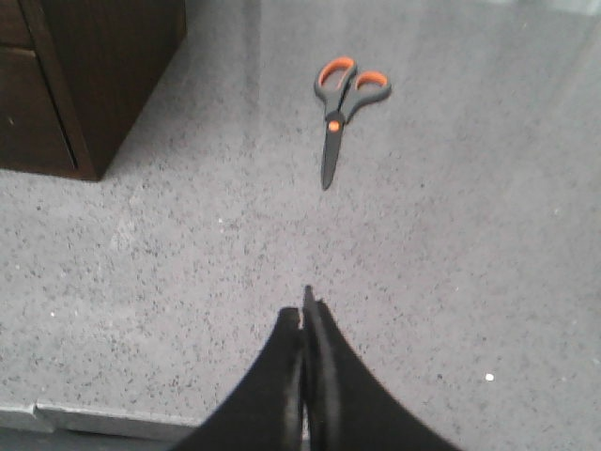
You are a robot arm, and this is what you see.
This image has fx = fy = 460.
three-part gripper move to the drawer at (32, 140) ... 196 mm to the left, 3 mm up, 234 mm forward
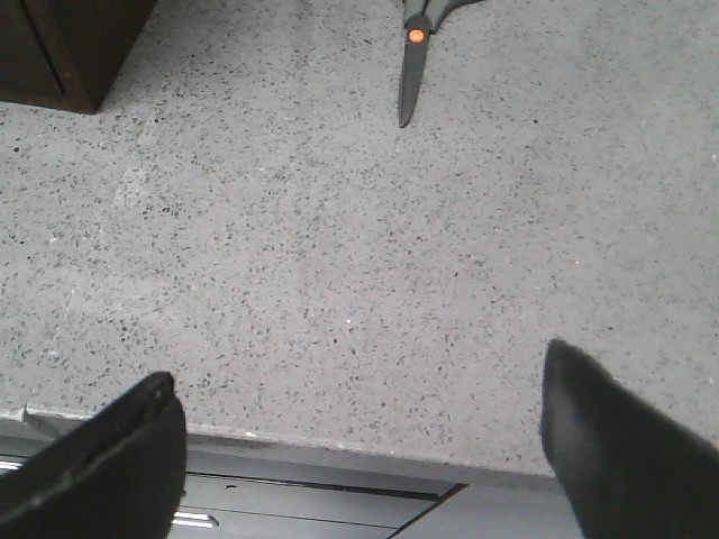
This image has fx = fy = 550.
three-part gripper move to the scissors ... 43 mm to the right, 87 mm up, 322 mm forward
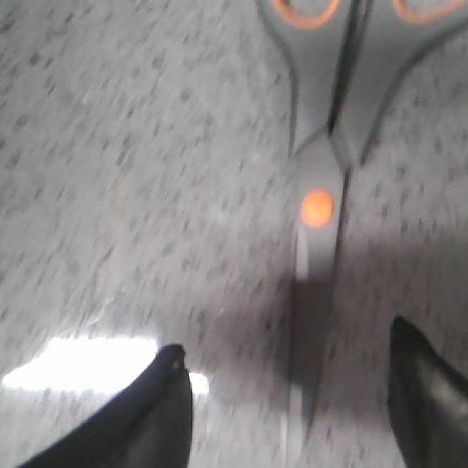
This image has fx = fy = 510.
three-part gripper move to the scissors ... 18 mm to the right, 69 mm up, 75 mm forward
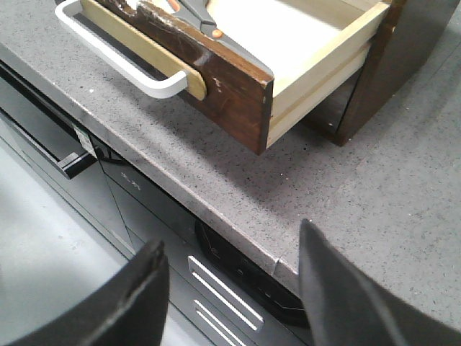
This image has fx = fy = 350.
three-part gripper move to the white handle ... 57 mm to the left, 29 mm up, 178 mm forward
